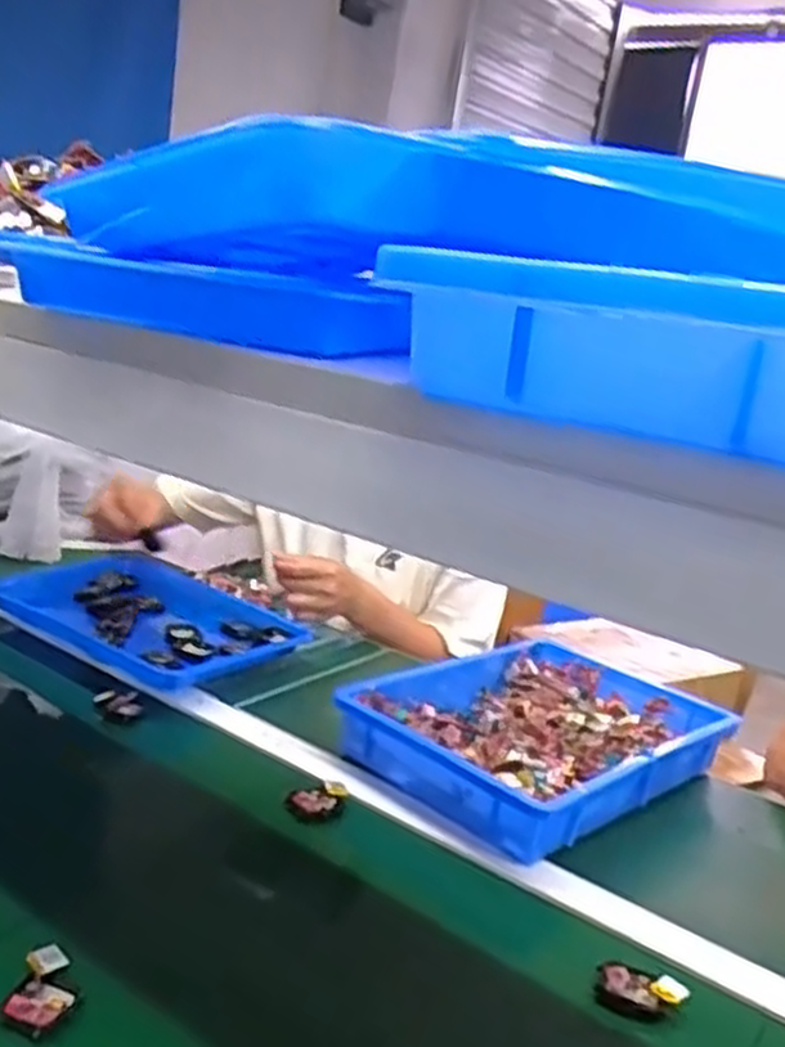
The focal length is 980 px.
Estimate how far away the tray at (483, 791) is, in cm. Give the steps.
Edges: (334, 692), (738, 725)
Real size ~ 40.8 cm
Apparent size = sqrt((738 - 334)**2 + (725 - 692)**2) = 405 px
Depth = focal length * real size / apparent size = 980 * 40.8 / 405 = 98.7 cm
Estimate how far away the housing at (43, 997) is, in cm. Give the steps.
Edges: (63, 950), (20, 1033)
Real size ~ 5.8 cm
Apparent size = sqrt((63 - 20)**2 + (1033 - 950)**2) = 93 px
Depth = focal length * real size / apparent size = 980 * 5.8 / 93 = 61.1 cm
